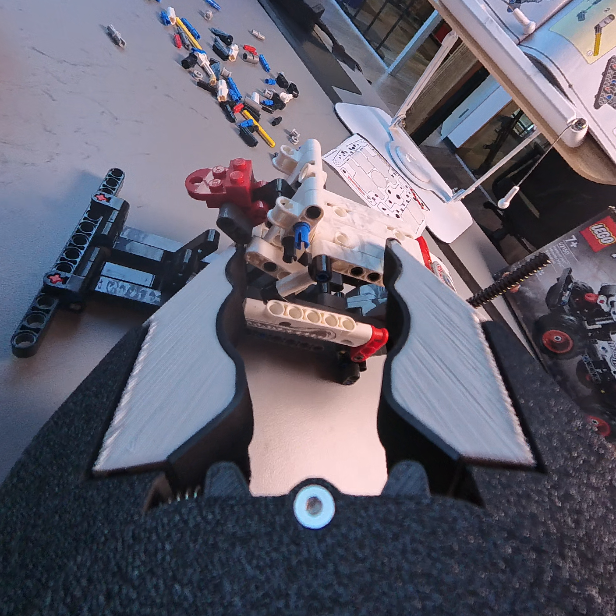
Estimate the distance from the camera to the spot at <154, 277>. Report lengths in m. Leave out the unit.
0.164

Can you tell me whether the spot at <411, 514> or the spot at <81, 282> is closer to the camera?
spot at <411, 514>

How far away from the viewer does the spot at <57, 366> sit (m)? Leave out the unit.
0.139

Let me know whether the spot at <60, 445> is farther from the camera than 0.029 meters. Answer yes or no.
Yes

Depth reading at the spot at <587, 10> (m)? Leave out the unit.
0.289

